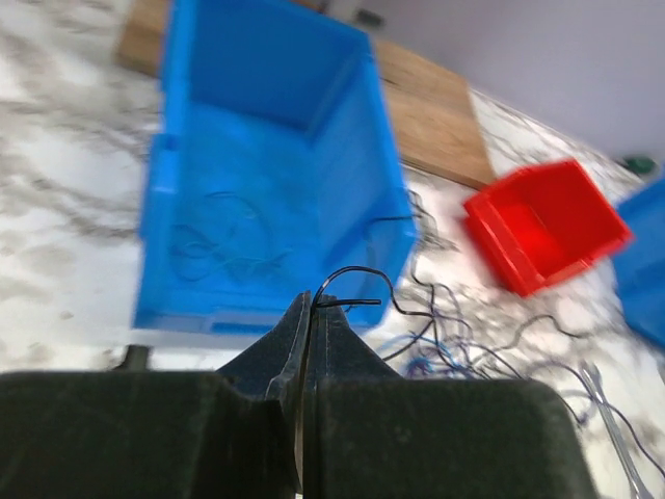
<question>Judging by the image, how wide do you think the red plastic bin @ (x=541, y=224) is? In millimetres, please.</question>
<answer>around 118 millimetres</answer>
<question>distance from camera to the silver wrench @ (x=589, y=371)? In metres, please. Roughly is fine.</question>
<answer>around 0.44 metres</answer>
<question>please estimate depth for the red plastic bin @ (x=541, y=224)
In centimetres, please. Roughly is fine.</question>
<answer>around 53 centimetres</answer>
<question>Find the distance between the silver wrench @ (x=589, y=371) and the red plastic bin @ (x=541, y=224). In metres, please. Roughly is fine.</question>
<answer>around 0.19 metres</answer>
